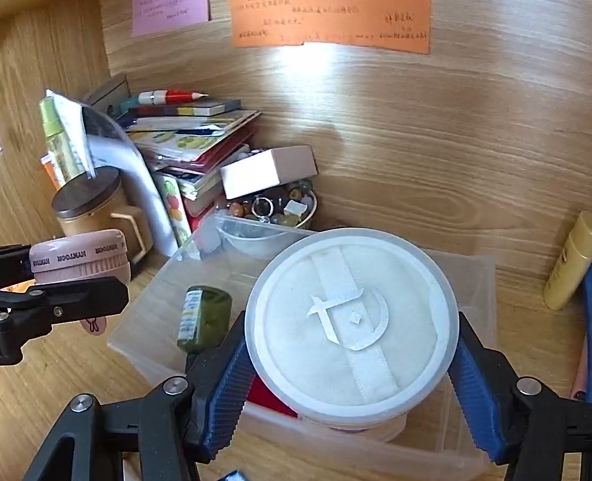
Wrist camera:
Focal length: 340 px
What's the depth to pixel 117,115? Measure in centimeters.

41.0 centimeters.

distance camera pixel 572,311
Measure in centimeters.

26.0 centimeters.

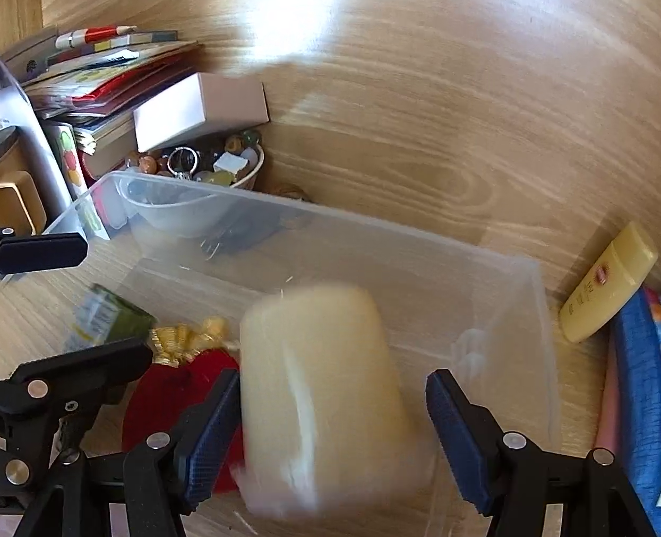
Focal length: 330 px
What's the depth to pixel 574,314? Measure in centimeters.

19.9 centimeters.

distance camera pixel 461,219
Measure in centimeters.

23.4 centimeters.

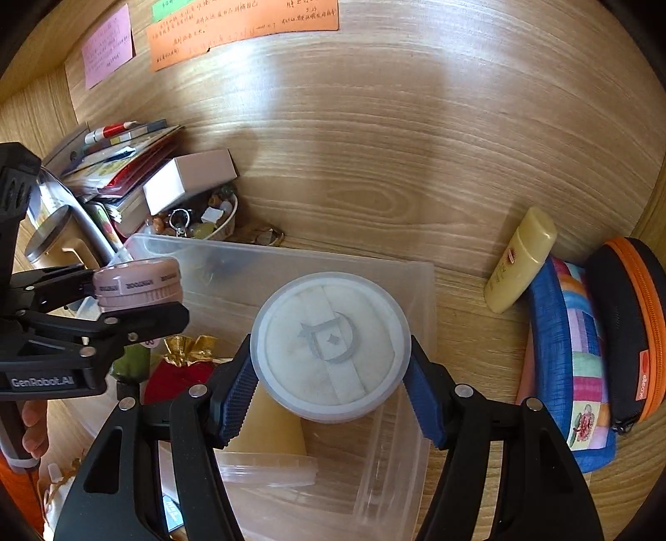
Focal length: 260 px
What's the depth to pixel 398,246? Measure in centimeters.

25.3 centimeters.

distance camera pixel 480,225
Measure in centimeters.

20.4 centimeters.

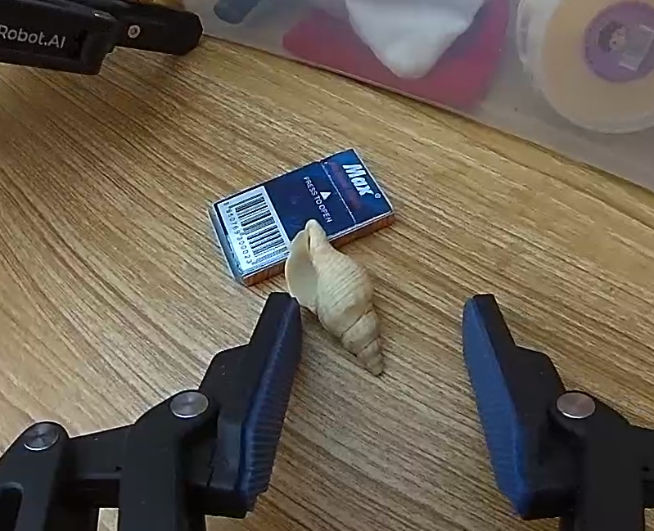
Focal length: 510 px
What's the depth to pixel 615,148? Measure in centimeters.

13.5 centimeters.

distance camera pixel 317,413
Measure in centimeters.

12.2 centimeters.

